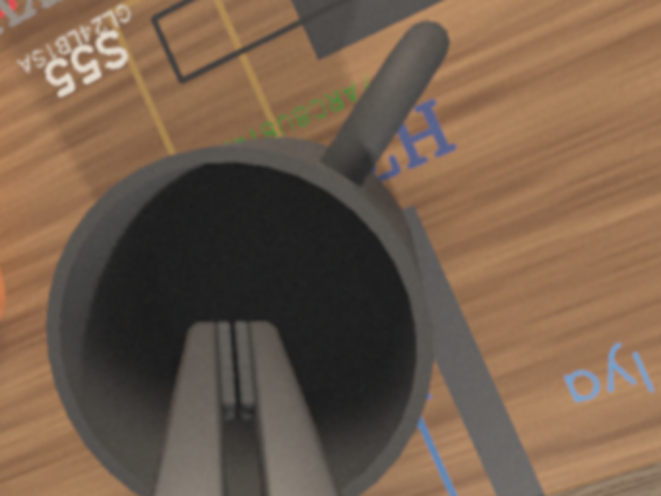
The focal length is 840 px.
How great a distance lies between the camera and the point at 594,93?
233mm

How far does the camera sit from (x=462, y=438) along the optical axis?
0.249m

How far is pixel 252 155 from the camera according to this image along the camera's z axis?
0.521ft

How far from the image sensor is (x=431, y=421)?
0.818 ft

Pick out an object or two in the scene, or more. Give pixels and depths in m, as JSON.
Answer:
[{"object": "mug", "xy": [254, 272], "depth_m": 0.242}]

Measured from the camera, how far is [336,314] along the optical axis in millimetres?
242
